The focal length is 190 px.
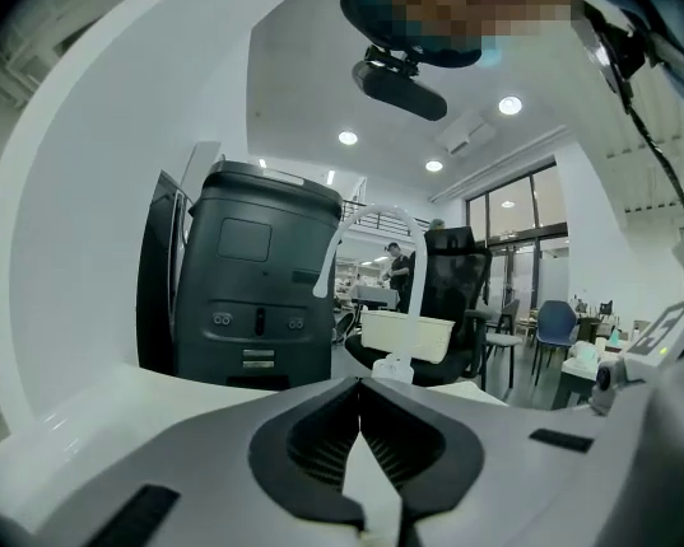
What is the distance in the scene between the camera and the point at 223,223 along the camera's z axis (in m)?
0.53

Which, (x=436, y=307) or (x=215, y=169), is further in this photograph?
(x=436, y=307)

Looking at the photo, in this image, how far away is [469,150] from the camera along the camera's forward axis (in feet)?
13.38

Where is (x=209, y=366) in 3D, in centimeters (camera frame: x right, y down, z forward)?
(-40.4, 27.4, 48.3)

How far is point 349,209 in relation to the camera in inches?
227.72

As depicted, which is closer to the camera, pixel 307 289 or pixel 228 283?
pixel 228 283

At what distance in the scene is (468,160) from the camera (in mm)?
4409

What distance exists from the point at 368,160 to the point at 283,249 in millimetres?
5853

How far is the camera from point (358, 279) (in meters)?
5.57

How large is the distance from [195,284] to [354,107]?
5084mm

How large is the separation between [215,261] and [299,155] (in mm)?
6074

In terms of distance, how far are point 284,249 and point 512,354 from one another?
69.52 inches

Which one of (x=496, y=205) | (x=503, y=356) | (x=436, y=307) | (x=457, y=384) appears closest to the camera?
(x=457, y=384)

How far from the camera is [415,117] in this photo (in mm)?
3653

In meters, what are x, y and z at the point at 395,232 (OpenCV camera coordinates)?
(1.711, -1.354, 5.994)

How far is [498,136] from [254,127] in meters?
6.26

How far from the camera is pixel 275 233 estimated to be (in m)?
0.59

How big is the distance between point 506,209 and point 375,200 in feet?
12.80

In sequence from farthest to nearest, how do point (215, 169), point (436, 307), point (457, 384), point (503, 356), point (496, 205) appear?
point (496, 205)
point (503, 356)
point (436, 307)
point (215, 169)
point (457, 384)

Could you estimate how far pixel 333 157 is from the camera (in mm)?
5342

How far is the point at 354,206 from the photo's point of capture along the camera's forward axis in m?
5.83

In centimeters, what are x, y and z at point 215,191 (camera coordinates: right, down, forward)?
(-39.6, -26.0, 52.9)

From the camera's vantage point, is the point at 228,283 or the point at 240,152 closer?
the point at 228,283
